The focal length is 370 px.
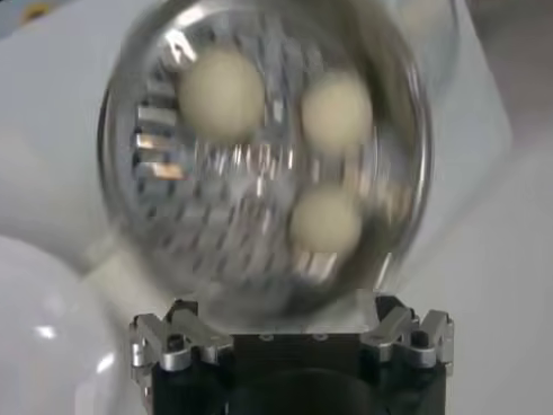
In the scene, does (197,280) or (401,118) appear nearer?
(197,280)

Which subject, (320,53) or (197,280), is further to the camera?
(320,53)

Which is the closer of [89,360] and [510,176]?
[89,360]

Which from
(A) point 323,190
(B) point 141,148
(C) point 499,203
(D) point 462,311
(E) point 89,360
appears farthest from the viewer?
(C) point 499,203

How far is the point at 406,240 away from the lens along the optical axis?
357 millimetres

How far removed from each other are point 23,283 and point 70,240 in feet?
0.209

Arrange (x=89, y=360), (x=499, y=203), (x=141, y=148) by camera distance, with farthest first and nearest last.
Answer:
(x=499, y=203) > (x=89, y=360) > (x=141, y=148)

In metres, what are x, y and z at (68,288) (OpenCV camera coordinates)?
(-0.232, 0.090, 0.404)

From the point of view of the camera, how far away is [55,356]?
410mm

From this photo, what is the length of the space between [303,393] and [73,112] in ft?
1.333

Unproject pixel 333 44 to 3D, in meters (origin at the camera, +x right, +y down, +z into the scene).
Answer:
(0.058, -0.166, 0.382)

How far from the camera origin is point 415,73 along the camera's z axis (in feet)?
1.163

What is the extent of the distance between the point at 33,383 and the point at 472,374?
536mm

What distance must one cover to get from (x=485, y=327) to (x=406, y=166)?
0.999 ft

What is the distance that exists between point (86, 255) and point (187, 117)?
22.3 centimetres

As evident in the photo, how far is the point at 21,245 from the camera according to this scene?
1.229ft

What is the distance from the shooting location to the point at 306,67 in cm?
37.7

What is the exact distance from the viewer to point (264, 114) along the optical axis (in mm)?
354

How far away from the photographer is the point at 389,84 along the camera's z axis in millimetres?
374

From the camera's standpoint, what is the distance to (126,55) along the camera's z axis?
0.273 meters

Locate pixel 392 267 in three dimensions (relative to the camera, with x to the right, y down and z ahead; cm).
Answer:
(10.8, 5.6, 34.8)

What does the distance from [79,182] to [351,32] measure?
0.333 metres

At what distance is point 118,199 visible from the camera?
28.8cm
